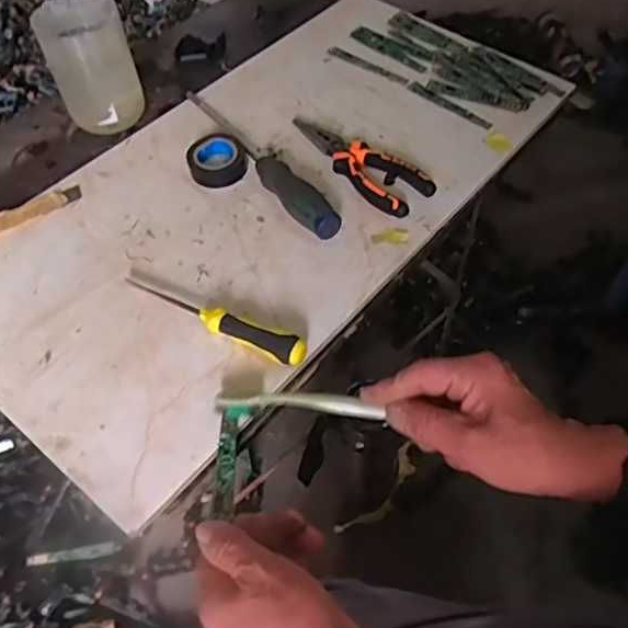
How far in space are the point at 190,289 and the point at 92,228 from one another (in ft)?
0.36

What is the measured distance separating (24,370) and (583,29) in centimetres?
112.9

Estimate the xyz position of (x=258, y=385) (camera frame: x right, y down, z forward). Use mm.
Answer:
(-40, 51, 452)

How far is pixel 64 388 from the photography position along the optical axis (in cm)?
45.5

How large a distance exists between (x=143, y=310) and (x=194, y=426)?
108 mm

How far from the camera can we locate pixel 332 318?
1.573ft

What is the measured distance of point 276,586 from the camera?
0.32m

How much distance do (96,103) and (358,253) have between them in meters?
0.29

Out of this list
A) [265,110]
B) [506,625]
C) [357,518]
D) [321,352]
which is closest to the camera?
[506,625]

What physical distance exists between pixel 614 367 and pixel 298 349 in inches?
24.76

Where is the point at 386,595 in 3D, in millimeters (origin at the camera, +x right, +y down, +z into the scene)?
(48, 187, 416)

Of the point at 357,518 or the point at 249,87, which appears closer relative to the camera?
the point at 249,87

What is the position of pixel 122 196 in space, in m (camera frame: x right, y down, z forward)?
(-0.166, -0.102, 0.559)

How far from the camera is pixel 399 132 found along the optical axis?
1.950ft

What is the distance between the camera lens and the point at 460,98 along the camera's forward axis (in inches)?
23.95

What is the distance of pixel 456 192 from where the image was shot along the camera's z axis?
546 mm

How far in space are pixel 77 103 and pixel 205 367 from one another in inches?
12.14

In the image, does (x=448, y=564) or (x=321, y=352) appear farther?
(x=448, y=564)

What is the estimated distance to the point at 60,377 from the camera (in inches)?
18.11

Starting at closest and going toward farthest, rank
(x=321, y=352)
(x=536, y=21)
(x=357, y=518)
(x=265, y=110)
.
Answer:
1. (x=321, y=352)
2. (x=265, y=110)
3. (x=357, y=518)
4. (x=536, y=21)

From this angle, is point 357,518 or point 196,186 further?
point 357,518

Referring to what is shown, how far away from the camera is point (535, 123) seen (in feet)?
1.93

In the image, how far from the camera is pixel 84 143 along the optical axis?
61.6 cm
